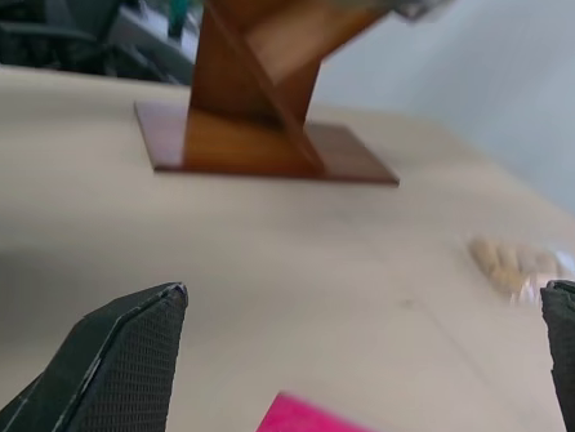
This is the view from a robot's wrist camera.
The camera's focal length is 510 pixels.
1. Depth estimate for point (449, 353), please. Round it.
0.36 m.
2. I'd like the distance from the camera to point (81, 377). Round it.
0.07 m.
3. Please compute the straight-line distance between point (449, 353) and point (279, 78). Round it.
0.30 m.
